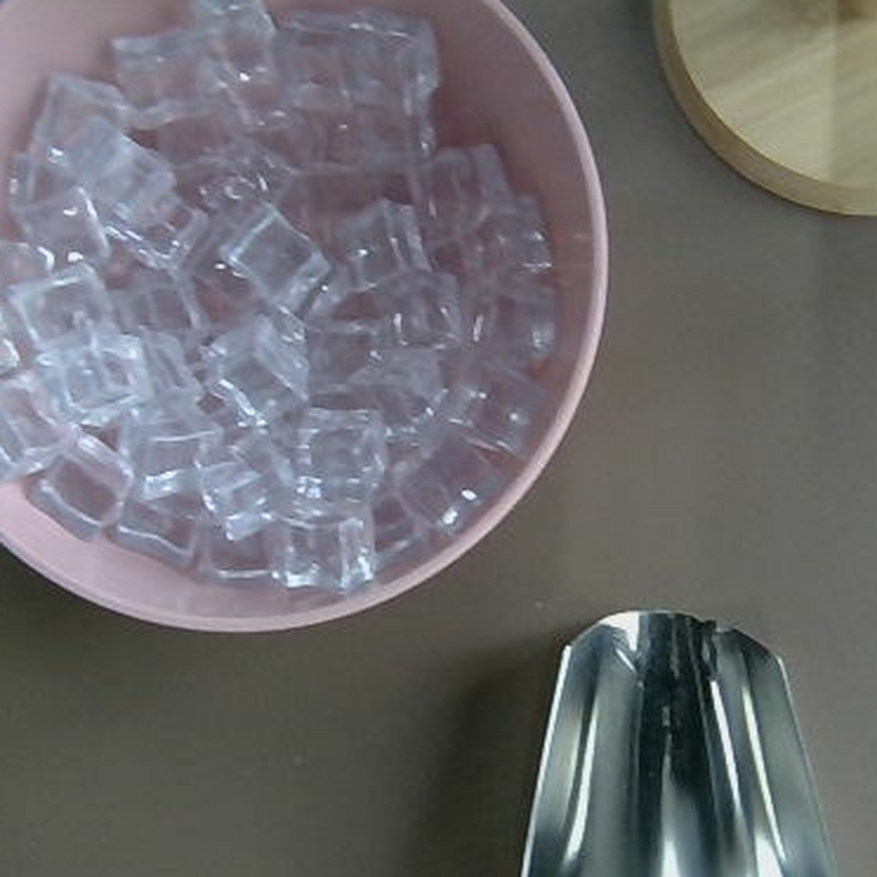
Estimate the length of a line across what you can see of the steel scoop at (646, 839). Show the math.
Actual size ≈ 9.5 cm
Edges: (526, 839), (826, 839)
Size in the image = 826 - 526 = 300 px
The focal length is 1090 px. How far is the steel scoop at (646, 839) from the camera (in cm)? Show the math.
Distance from the camera = focal length · actual size / size in the image = 1090 · 9.5 / 300 = 34.5 cm
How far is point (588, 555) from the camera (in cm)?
37.9
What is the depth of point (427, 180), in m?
0.347
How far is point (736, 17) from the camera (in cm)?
37.8
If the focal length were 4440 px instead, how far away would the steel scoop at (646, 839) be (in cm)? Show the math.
Distance from the camera = focal length · actual size / size in the image = 4440 · 9.5 / 300 = 140.6 cm
